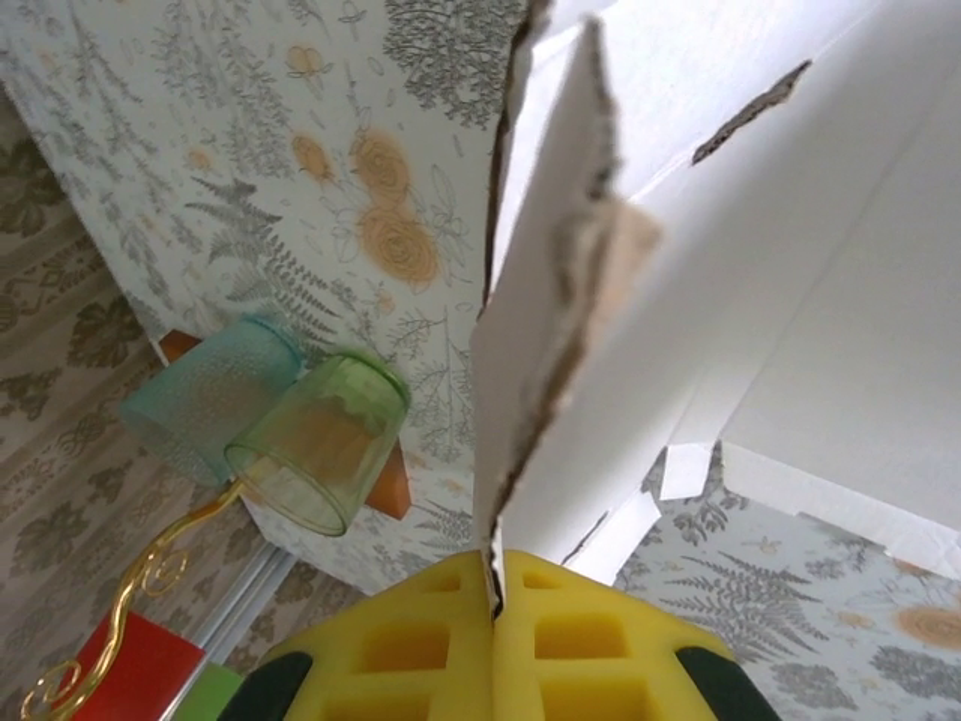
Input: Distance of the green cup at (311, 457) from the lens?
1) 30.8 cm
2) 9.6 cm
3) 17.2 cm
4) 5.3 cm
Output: 1) 30.8 cm
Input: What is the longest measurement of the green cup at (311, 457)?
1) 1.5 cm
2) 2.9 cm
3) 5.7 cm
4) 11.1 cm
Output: 4) 11.1 cm
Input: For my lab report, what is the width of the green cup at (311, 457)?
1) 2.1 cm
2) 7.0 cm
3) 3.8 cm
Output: 2) 7.0 cm
